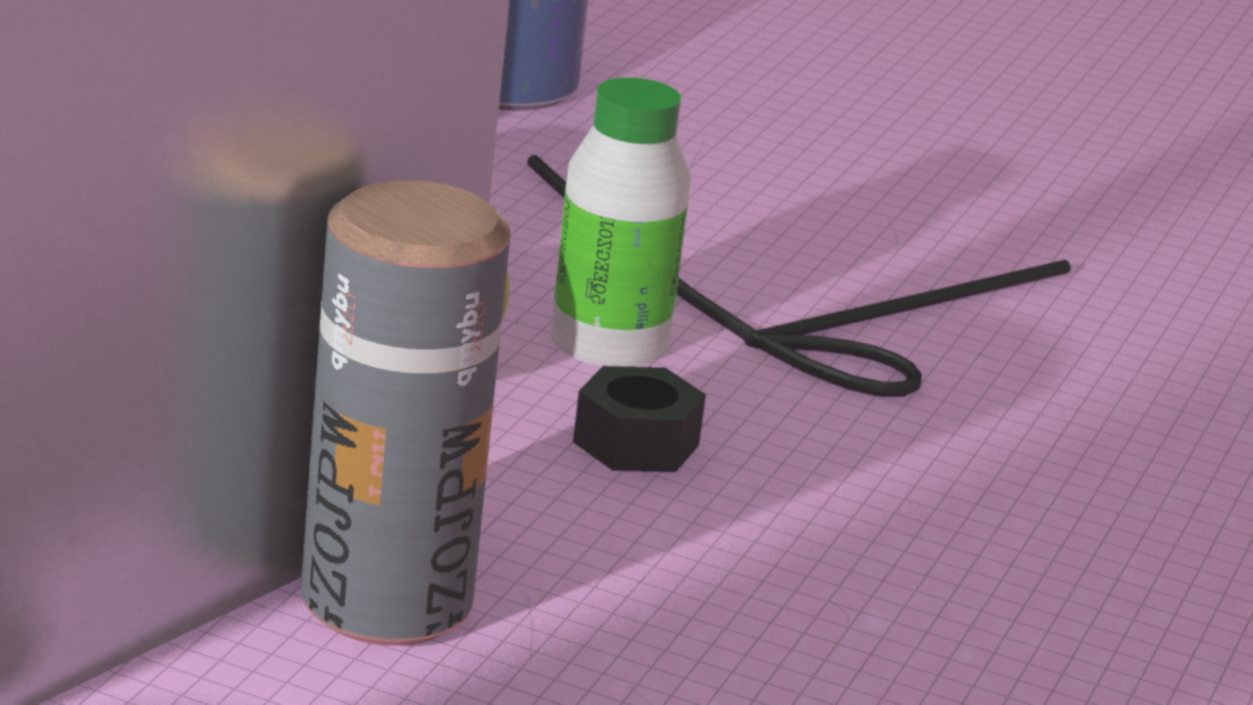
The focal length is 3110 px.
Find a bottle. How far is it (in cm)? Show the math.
Location: (623, 228)
Opposite edges: (606, 364), (641, 78)
Size in pixels = √((641 - 606)² + (364 - 78)²) = 288 px
Physical size ≈ 10.4 cm
Depth = focal length · physical size / size in pixels = 3110 · 10.4 / 288 = 112.3 cm
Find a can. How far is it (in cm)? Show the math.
Location: (402, 409)
Opposite edges: (389, 644), (422, 181)
Size in pixels = √((422 - 389)² + (644 - 181)²) = 464 px
Physical size ≈ 14.0 cm
Depth = focal length · physical size / size in pixels = 3110 · 14.0 / 464 = 93.8 cm
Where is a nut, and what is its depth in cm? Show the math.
Location: (638, 418)
Opposite edges: (576, 416), (702, 422)
Size in pixels = √((702 - 576)² + (422 - 416)²) = 126 px
Physical size ≈ 4.3 cm
Depth = focal length · physical size / size in pixels = 3110 · 4.3 / 126 = 106.1 cm
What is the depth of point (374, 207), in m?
0.901
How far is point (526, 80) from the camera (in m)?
1.318
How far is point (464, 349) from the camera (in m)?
0.898
